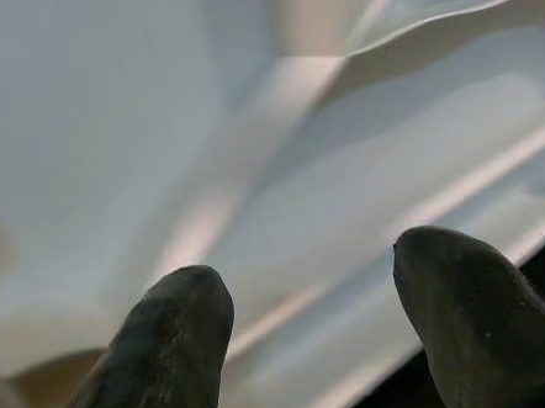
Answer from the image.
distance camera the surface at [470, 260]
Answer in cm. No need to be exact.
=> 8 cm.
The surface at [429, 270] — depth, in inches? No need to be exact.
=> 3 in.
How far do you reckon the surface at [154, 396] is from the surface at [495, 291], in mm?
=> 49 mm.
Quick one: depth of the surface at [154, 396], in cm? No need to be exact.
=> 6 cm.
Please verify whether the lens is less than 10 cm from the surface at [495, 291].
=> Yes.
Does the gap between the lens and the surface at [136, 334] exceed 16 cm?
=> No.
